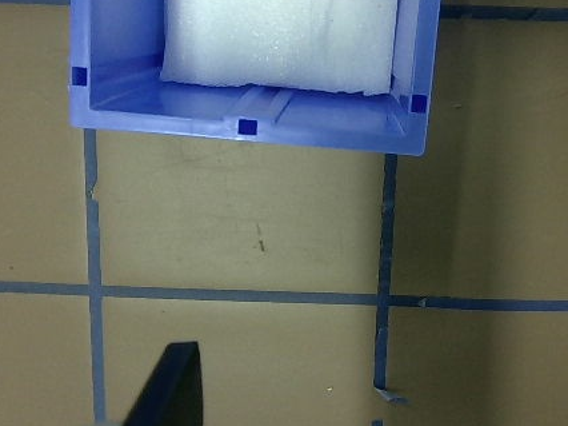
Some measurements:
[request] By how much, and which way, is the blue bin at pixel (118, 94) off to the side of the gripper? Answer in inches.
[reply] Left 5.9 inches
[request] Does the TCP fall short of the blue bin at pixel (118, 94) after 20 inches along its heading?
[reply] No
